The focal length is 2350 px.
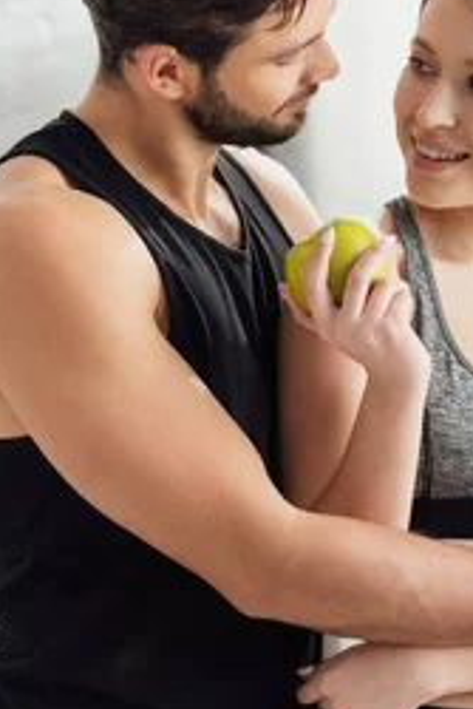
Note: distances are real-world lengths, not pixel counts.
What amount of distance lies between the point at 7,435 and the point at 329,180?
1557 mm

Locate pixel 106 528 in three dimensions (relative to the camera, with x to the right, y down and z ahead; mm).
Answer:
(-107, 144, 1946)

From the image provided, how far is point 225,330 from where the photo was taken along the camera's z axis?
1960 mm

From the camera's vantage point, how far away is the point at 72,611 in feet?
6.45

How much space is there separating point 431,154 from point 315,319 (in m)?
0.23

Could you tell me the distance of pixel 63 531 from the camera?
6.40 feet

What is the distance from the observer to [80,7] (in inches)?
142

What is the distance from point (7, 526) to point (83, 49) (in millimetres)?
1745

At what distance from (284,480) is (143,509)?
0.26 metres

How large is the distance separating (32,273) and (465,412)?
0.43 metres

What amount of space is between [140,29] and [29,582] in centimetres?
47

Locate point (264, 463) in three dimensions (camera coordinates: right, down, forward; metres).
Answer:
(0.02, 0.09, 2.03)

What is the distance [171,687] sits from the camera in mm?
1967

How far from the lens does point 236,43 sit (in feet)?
6.29

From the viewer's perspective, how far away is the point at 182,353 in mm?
1943

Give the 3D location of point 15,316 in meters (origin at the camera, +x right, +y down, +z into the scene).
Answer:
(-0.17, -0.03, 1.84)

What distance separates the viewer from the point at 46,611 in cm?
198

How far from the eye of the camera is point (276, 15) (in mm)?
1916
